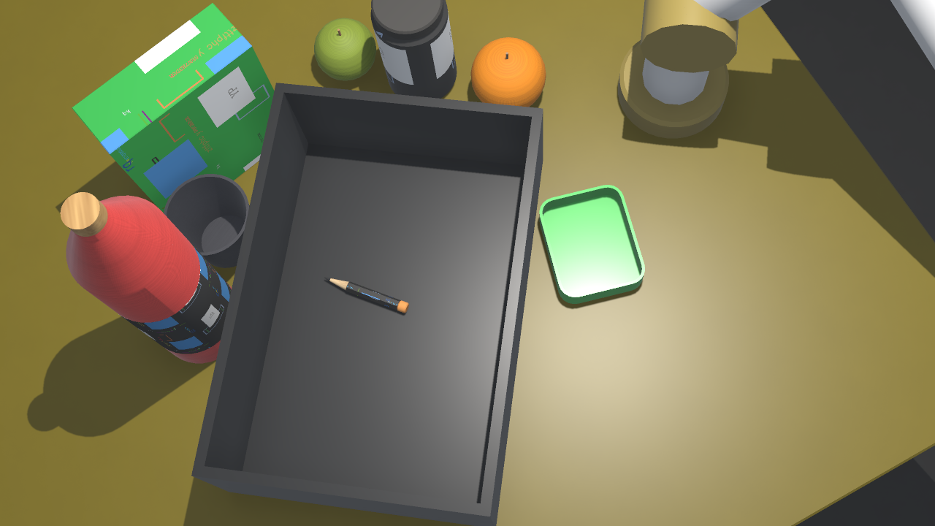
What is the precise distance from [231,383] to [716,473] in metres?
0.46

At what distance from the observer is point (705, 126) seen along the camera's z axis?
1.13 metres

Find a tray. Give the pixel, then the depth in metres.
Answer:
[591, 244], 1.100 metres

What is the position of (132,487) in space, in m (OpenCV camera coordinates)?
(-0.326, 0.219, 1.055)

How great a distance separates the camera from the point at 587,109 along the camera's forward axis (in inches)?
45.34

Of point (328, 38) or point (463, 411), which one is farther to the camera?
point (328, 38)

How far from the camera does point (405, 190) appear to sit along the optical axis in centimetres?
113.2

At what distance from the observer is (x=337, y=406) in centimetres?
106.4

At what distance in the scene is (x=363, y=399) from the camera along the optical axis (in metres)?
1.06

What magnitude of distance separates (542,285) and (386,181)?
19.8 centimetres

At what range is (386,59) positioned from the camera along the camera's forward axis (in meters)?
1.09

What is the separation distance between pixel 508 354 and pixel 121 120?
0.41 meters

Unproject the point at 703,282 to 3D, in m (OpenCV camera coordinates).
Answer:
(0.236, 0.019, 1.083)

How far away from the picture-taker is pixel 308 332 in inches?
42.93

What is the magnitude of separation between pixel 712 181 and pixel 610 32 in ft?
0.67

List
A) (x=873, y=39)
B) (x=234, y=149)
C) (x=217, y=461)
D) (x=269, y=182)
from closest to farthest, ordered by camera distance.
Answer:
(x=217, y=461) < (x=269, y=182) < (x=234, y=149) < (x=873, y=39)

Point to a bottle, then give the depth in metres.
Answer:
[147,272], 0.866 metres

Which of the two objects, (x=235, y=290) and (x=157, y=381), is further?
(x=157, y=381)

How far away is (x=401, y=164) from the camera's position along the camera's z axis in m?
1.14
